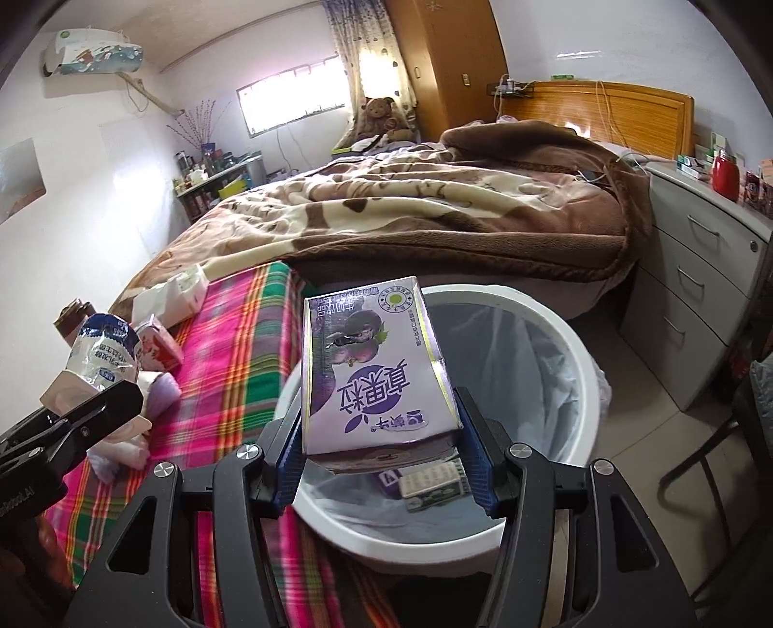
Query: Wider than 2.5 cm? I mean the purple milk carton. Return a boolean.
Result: true
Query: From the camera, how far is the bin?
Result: 18.4 cm
